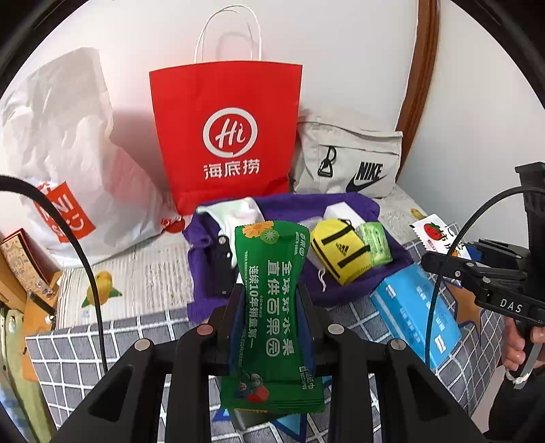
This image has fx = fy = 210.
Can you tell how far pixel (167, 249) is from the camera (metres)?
approximately 0.324 m

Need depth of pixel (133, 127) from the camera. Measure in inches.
approximately 12.5 in

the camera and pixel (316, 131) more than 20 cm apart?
yes

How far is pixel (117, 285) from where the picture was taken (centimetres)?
approximately 26.4 cm

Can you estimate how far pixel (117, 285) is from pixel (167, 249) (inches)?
approximately 4.3 in

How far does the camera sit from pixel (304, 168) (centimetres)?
approximately 40.7 cm

